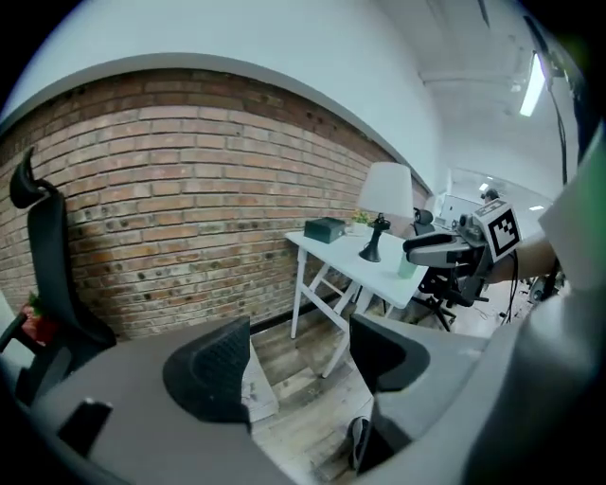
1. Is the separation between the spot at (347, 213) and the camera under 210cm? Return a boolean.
true
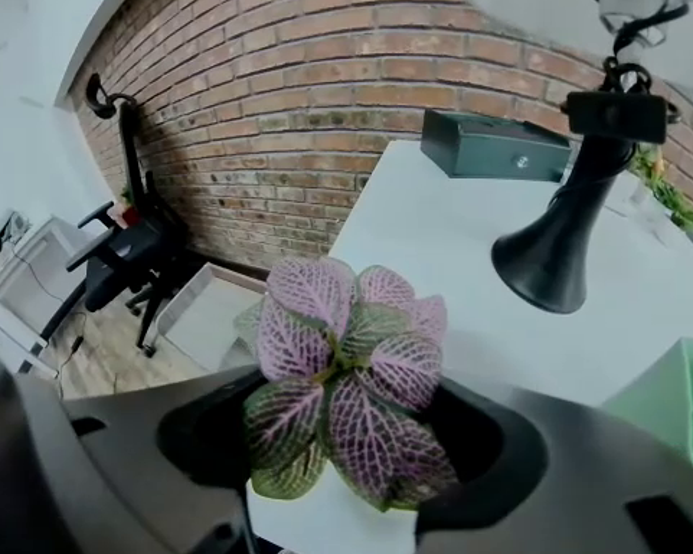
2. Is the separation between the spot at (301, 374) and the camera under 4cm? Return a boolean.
false
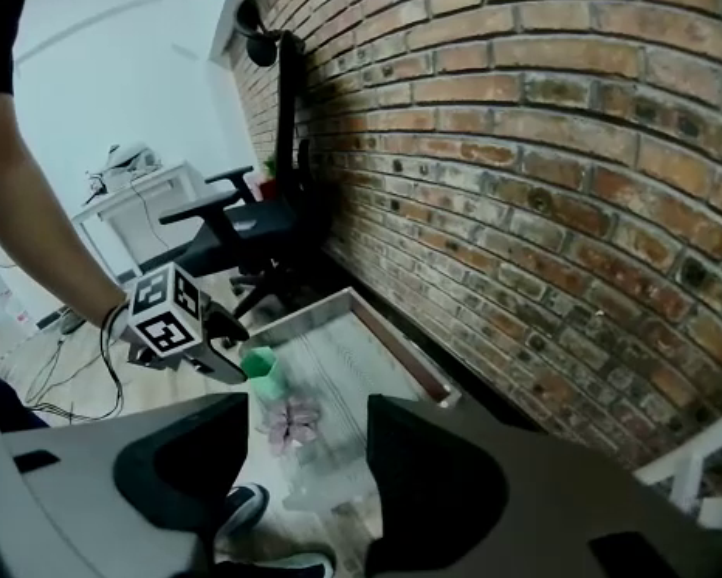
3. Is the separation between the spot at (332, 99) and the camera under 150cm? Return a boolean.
true
